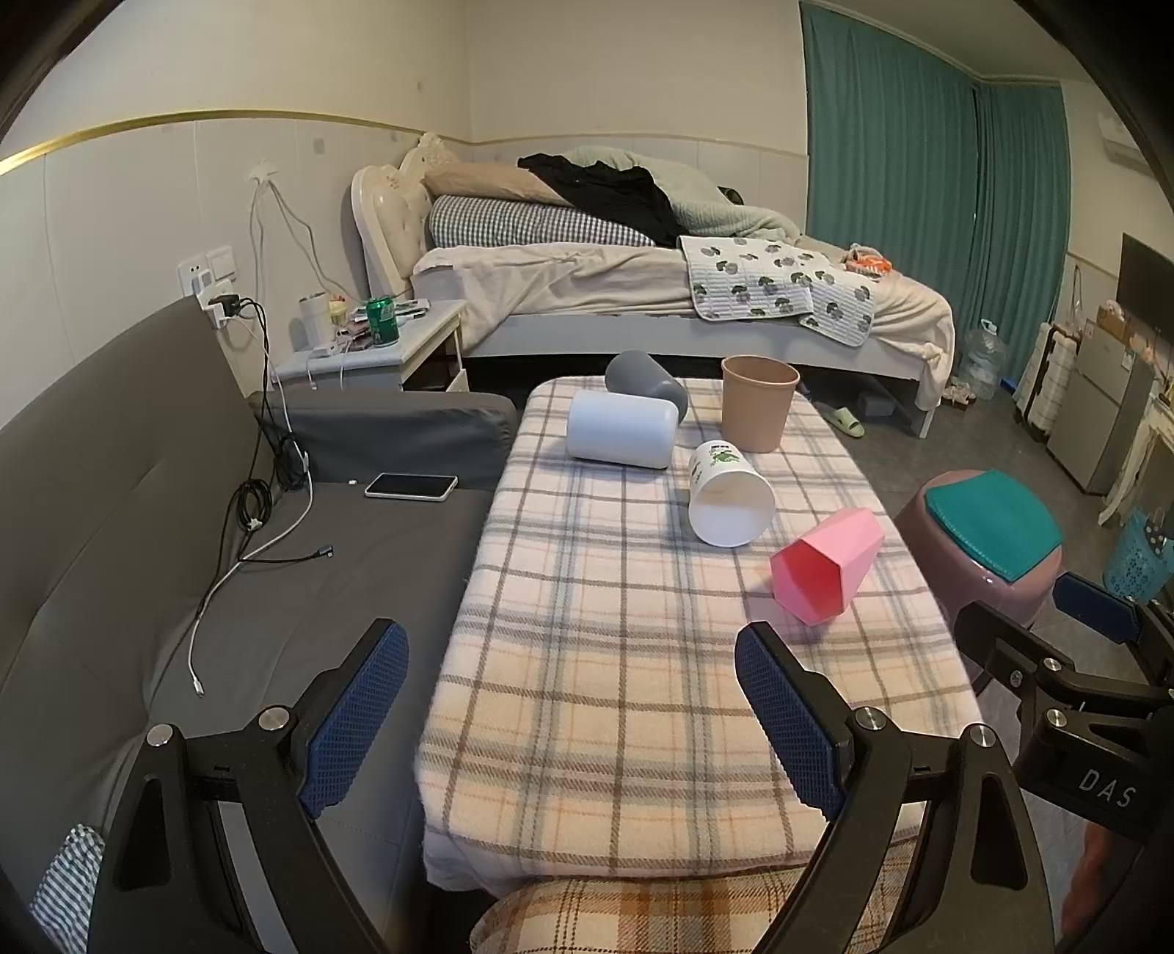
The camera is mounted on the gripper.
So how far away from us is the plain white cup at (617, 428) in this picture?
Maybe 42.3cm.
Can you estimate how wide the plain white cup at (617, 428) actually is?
It measures about 6.8cm.
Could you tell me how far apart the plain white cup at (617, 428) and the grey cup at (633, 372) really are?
Looks like 11.6cm.
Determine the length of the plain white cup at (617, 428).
It comes to about 10.3cm.
